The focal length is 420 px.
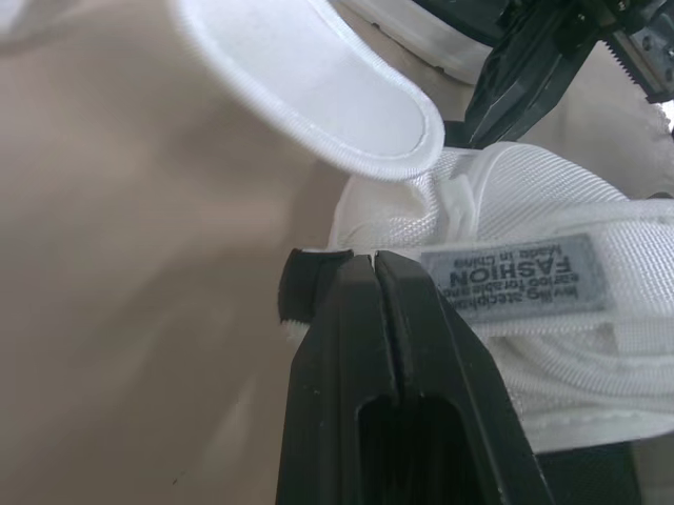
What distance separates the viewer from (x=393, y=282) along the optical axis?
0.242ft

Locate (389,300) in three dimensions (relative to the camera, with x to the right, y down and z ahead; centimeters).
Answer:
(0.8, 0.9, 7.0)

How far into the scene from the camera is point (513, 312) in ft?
0.30

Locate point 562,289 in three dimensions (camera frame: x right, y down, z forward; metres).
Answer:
(0.049, 0.009, 0.091)

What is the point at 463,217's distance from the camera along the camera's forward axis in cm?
11.4

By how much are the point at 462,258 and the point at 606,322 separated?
3.3cm

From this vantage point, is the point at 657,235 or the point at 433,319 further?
the point at 657,235

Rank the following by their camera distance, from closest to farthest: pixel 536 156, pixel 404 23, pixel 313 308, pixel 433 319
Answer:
pixel 433 319 < pixel 313 308 < pixel 536 156 < pixel 404 23

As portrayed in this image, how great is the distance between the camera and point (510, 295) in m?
0.09

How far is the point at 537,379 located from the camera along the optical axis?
0.305ft

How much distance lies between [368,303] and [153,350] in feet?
0.26

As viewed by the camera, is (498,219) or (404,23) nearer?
(498,219)

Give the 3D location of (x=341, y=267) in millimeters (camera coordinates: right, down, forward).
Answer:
(0, 4, 85)

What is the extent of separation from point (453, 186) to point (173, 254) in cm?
9.1

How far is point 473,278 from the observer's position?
96 millimetres

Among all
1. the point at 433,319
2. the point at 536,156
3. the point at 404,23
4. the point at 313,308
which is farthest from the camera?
the point at 404,23

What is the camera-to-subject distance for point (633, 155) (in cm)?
29.9

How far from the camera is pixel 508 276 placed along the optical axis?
95 millimetres

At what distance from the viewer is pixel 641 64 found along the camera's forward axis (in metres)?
0.19

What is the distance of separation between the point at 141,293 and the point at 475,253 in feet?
0.32

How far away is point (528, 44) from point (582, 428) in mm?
155

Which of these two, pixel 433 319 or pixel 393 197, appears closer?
pixel 433 319

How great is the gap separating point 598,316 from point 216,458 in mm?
101
